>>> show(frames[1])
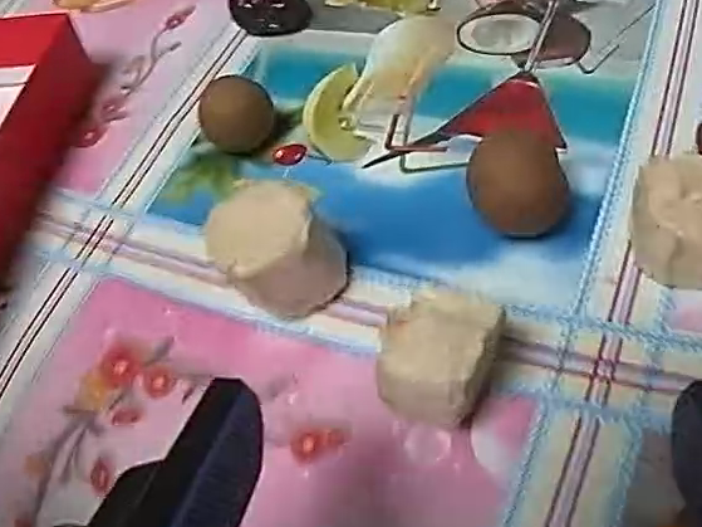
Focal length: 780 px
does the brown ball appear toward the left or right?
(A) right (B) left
(A) right
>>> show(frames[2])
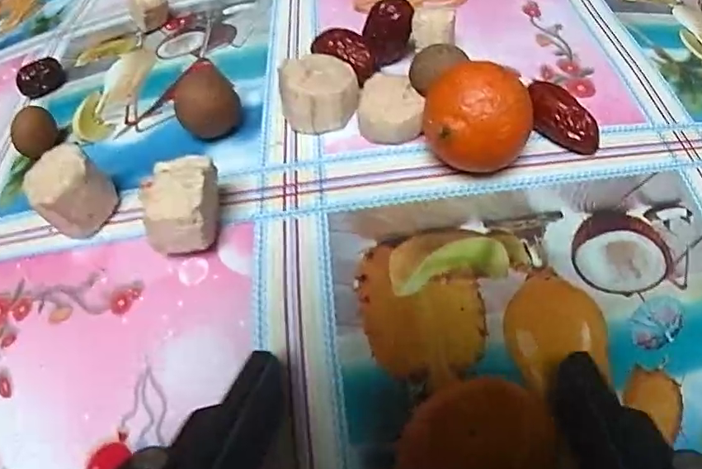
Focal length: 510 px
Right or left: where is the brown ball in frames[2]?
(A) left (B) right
(A) left
